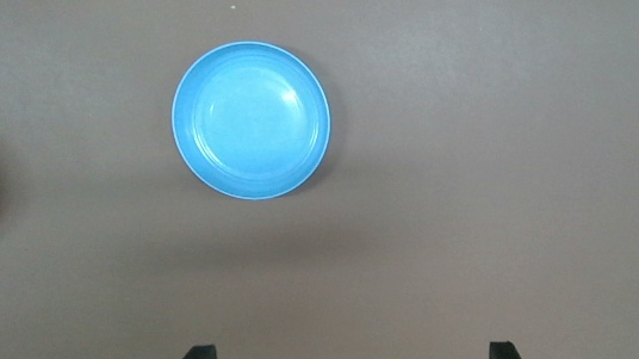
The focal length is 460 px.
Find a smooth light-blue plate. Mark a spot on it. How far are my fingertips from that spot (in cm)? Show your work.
Where the fingertips would meet: pixel (353, 351), depth ≈ 16.4 cm
Smooth light-blue plate: pixel (250, 106), depth ≈ 58.9 cm
Forward = object depth - fingertip depth = 58.9 - 16.4 = 42.5 cm
Right of the fingertips ≈ -16.0 cm
Down from the fingertips ≈ -15.8 cm
Distance = sqrt(forward^2 + right^2 + down^2) = sqrt(42.5^2 + (-16.0)^2 + (-15.8)^2) = 48.1 cm
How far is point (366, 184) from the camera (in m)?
0.619
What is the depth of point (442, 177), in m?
0.621
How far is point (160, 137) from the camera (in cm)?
59.8
